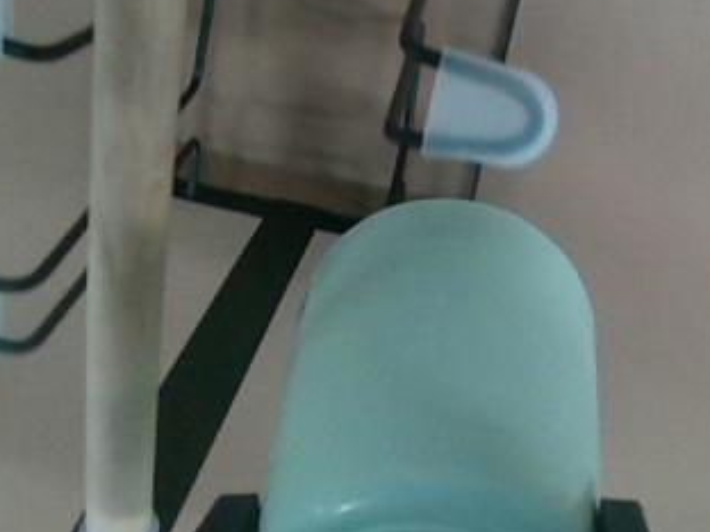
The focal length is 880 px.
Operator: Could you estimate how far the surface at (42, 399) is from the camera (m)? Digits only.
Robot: 0.428
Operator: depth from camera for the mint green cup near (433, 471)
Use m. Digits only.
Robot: 0.132
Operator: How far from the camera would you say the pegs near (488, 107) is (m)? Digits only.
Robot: 0.163
